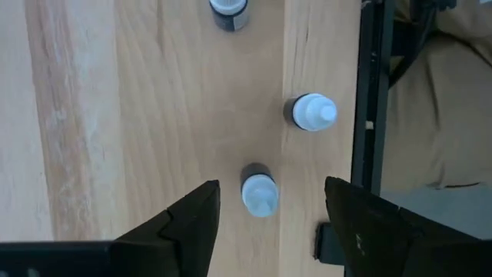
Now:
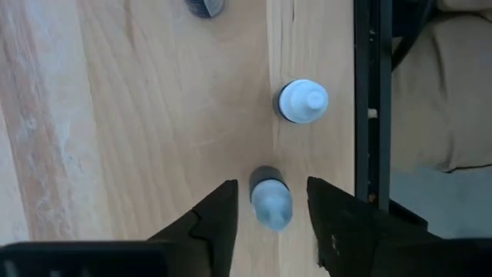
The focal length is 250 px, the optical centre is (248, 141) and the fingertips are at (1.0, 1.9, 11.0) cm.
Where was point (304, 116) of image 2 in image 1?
[315, 125]
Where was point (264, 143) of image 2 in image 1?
[272, 146]
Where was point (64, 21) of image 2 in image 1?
[101, 23]
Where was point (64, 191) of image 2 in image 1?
[87, 179]
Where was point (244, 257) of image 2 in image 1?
[247, 246]
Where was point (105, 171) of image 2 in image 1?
[127, 163]
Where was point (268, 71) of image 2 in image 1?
[281, 83]
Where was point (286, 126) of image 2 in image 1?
[294, 132]
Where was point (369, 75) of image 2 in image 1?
[369, 90]
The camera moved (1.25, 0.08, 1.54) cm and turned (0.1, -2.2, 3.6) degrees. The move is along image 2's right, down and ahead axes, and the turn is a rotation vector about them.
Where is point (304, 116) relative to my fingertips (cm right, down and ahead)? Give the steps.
Match in image 1: (315, 125)
Lens distortion: small
Corrected for the turn = (315, 125) rotated by (-0.1, 2.2, -3.6) degrees = (324, 121)
Parallax in x = 324 - 304 = 20 px
Pixels from centre = 324 - 248 = 76 px
Depth = (focal length · move right - pixels from centre · move ahead) / parallax = (250 · 1.25 - 76 · 1.54) / 20 = (312.5 - 117.04) / 20 = 195.46 / 20 = 9.8 cm
Right of the camera = (x - centre x) · depth / focal length = (304 - 248) · 9.8 / 250 = 2.2 cm
Down from the camera = (y - centre y) · depth / focal length = (116 - 141) · 9.8 / 250 = -1.0 cm
From the fingertips = (right, down, depth) - fingertips = (2.2, -1.0, 9.8) - (1.0, 1.9, 11.0) = (1.2, -2.9, -1.2) cm
Is that point where the fingertips would close? no
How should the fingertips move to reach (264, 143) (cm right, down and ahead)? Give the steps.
Match in image 1: (272, 146)
Lens distortion: small
Corrected for the turn = (272, 146) rotated by (-0.1, 2.2, -3.6) degrees = (282, 145)
Parallax in x = 282 - 264 = 18 px
Pixels from centre = 282 - 248 = 34 px
Depth = (focal length · move right - pixels from centre · move ahead) / parallax = (250 · 1.25 - 34 · 1.54) / 18 = (312.5 - 52.36) / 18 = 260.14 / 18 = 14.5 cm
Right of the camera = (x - centre x) · depth / focal length = (264 - 248) · 14.5 / 250 = 0.9 cm
Down from the camera = (y - centre y) · depth / focal length = (143 - 141) · 14.5 / 250 = 0.1 cm
From the fingertips = (right, down, depth) - fingertips = (0.9, 0.1, 14.5) - (1.0, 1.9, 11.0) = (-0.1, -1.8, 3.5) cm
Is that point where the fingertips would close? no
